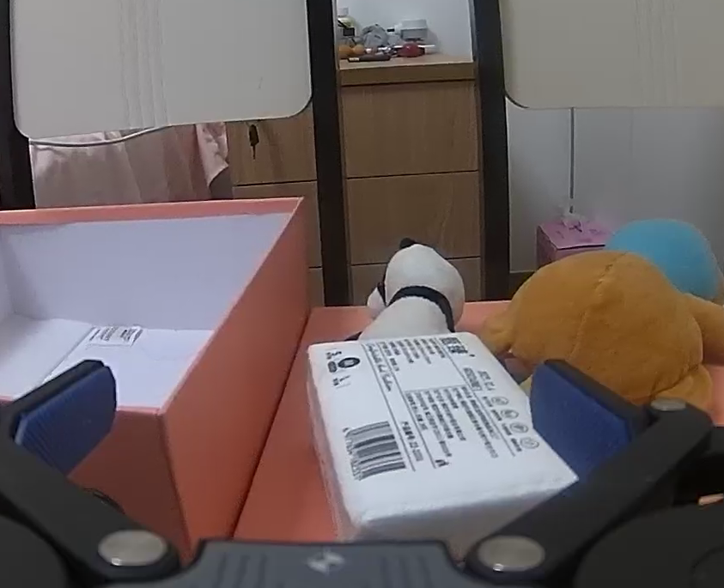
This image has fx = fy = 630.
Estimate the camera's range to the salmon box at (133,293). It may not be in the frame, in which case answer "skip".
54.4 centimeters
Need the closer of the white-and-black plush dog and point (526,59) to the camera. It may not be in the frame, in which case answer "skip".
The white-and-black plush dog
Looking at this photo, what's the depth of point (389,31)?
126.4 centimeters
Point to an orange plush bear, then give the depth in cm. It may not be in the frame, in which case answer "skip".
(612,324), 30.4 centimeters
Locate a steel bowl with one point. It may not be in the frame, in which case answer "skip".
skip
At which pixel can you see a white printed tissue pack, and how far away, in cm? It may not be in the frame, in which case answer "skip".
(425,421), 23.7 centimeters
